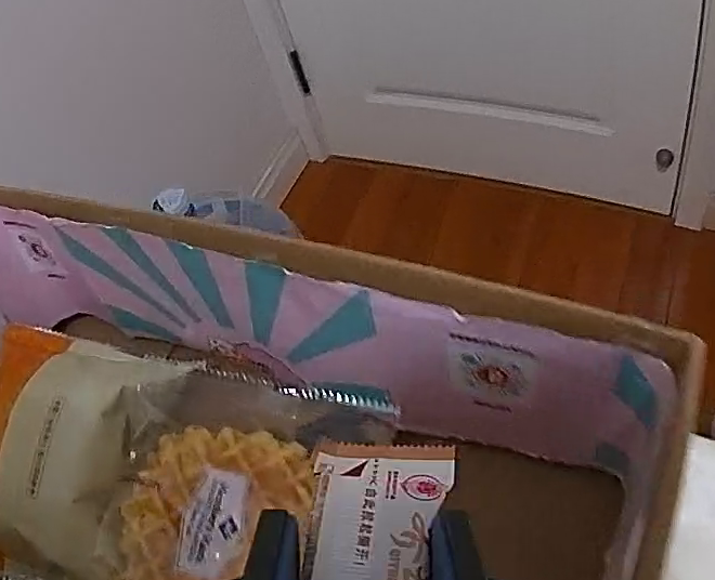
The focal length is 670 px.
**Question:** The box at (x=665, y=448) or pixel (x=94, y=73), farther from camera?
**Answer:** pixel (x=94, y=73)

